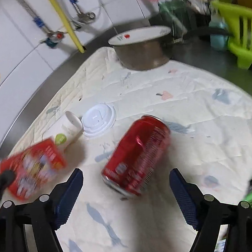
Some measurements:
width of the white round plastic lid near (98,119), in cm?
The white round plastic lid near (98,119): about 8.7 cm.
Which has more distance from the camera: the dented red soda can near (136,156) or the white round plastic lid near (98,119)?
My answer is the white round plastic lid.
